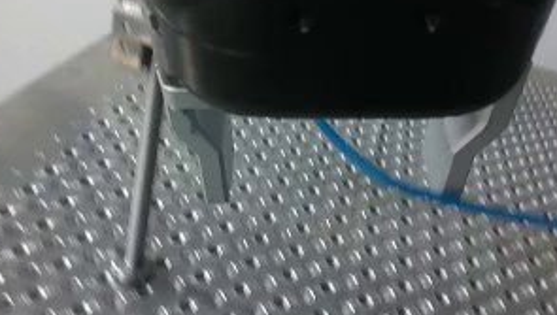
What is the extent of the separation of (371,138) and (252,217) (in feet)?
0.481

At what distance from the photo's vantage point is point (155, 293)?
10.36 inches

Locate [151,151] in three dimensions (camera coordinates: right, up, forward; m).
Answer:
(-0.052, 0.002, 0.235)

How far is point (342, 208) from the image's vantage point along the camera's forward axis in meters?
0.350

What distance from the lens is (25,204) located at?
0.292 metres

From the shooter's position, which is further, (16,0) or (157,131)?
(16,0)

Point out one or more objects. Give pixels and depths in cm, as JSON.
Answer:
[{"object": "table", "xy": [410, 310], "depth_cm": 29.0}]

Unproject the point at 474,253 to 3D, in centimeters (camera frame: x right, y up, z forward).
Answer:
(11.7, -5.7, 34.1)

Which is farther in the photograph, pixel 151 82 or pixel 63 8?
pixel 63 8

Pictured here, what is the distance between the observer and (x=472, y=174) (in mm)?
423

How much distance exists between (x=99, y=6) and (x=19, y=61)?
0.907 feet

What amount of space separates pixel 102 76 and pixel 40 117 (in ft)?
0.241

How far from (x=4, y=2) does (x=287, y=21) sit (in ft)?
4.784

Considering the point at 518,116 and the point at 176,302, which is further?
the point at 518,116

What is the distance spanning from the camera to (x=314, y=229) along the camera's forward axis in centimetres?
32.7

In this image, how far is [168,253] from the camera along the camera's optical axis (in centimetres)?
28.5

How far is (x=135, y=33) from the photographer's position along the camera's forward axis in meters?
0.203

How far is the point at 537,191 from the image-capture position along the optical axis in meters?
0.422
